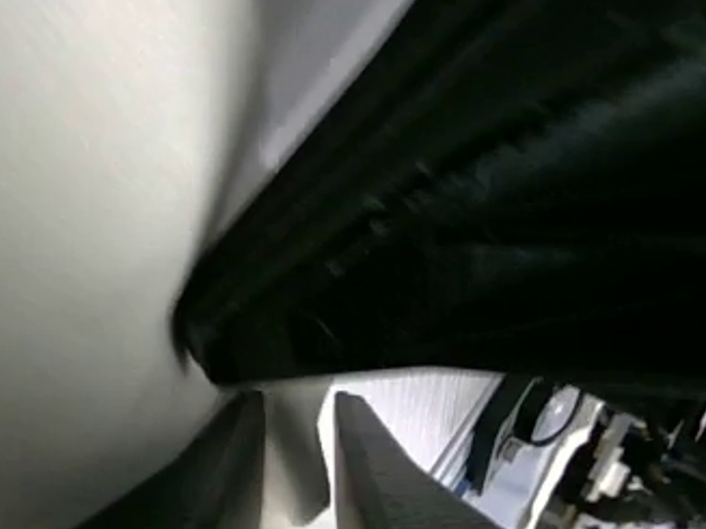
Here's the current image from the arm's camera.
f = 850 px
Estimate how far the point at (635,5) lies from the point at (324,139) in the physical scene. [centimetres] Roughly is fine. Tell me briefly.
My estimate is 4 cm.

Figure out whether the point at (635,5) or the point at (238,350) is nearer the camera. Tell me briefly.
That's the point at (635,5).

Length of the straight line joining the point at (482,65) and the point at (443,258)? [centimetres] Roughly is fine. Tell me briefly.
The distance is about 2 cm.

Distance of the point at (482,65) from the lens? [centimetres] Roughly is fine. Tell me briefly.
Its depth is about 9 cm.

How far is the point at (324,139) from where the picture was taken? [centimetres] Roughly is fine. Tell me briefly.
About 10 cm from the camera.

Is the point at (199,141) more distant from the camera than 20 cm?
No.

